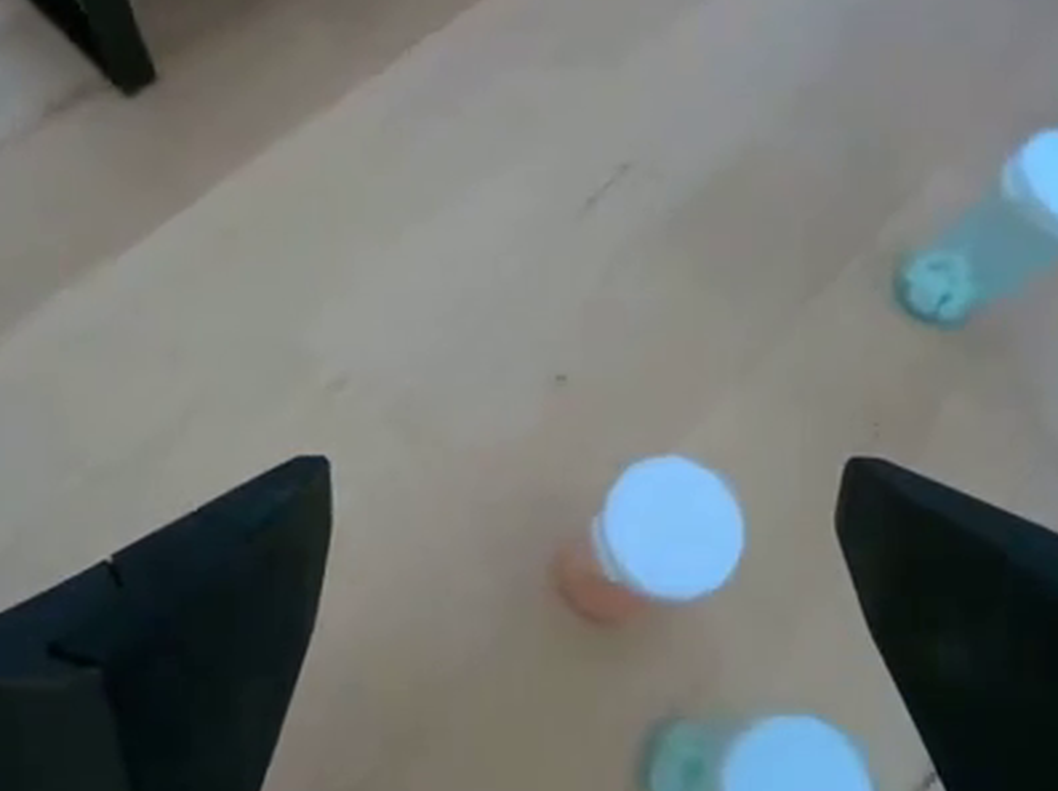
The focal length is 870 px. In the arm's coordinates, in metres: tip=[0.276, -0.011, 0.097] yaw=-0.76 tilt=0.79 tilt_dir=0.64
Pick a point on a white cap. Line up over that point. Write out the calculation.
White cap: pixel (670, 523)
Going straight down, the gripper lands at: (471, 623)
Offset right in the picture: about 0.028 m
Offset up in the picture: about 0.010 m
Picture right, in the arm's axes = (cos(yaw), sin(yaw)) = (cos(-0.76), sin(-0.76)) = (0.725, -0.689)
Picture up, in the arm's axes = (-sin(yaw), cos(yaw)) = (0.689, 0.725)
Move = offset right * picture right + offset up * picture up = 0.028 * (0.725, -0.689) + 0.010 * (0.689, 0.725) = (0.027, -0.012) m
Target = tip + move = (0.276, -0.011) + (0.027, -0.012) = (0.303, -0.023) m
Distance to move = sqrt(0.027^2 + (-0.012)^2) = 0.030 m
Already lined up (within 0.02 m)? 0.030 >= 0.02, so no
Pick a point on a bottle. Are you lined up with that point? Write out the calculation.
Bottle: pixel (1056, 206)
Going straight down, the gripper lands at: (471, 623)
Offset right in the picture: about 0.124 m
Offset up in the picture: about 0.085 m
Picture right, in the arm's axes = (cos(yaw), sin(yaw)) = (cos(-0.76), sin(-0.76)) = (0.725, -0.689)
Picture up, in the arm's axes = (-sin(yaw), cos(yaw)) = (0.689, 0.725)
Move = offset right * picture right + offset up * picture up = 0.124 * (0.725, -0.689) + 0.085 * (0.689, 0.725) = (0.148, -0.024) m
Target = tip + move = (0.276, -0.011) + (0.148, -0.024) = (0.424, -0.035) m
Distance to move = sqrt(0.148^2 + (-0.024)^2) = 0.150 m
Lined up (within 0.02 m)? 0.150 >= 0.02, so no
